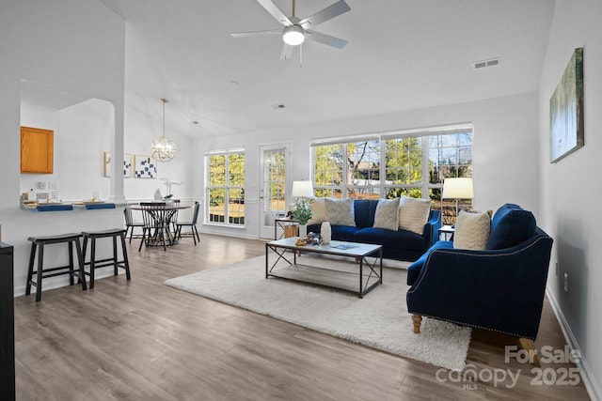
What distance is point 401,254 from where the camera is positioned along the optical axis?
4434 mm

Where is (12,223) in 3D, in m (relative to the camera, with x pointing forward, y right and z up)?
(3.41, -3.01, -0.25)

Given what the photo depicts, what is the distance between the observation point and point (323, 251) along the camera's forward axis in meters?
3.52

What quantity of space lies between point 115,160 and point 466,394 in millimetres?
4446

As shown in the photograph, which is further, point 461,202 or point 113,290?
point 461,202

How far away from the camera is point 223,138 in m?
8.12

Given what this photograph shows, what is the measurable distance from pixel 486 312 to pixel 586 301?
0.55 m

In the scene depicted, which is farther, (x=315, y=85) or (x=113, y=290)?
(x=315, y=85)

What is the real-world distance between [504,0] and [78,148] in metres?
7.19

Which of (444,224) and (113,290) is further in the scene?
(444,224)

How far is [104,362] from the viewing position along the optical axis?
2.06 m

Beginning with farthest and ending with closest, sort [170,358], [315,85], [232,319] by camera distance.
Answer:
[315,85] > [232,319] > [170,358]

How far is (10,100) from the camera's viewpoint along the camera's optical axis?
11.1 ft

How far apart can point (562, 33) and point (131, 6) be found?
4.63m

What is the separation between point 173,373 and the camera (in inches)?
77.0

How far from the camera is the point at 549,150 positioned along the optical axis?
345 cm

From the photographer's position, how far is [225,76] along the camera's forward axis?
208 inches

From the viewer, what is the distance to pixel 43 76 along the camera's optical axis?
3.62 meters

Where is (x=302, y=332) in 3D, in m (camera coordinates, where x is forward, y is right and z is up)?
(2.53, 0.01, -1.03)

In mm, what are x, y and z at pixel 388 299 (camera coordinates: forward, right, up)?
(3236, 872, -979)

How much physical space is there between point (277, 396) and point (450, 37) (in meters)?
3.89

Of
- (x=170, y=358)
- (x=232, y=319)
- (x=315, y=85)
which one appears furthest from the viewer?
(x=315, y=85)

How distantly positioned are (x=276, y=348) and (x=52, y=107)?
586 cm
